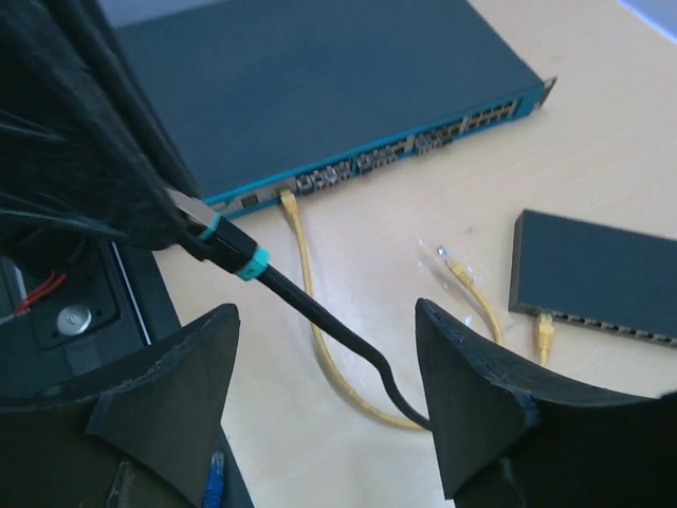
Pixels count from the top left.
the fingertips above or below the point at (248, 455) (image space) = above
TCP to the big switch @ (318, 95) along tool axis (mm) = 332
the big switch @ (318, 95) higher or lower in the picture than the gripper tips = higher
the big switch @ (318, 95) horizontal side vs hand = left
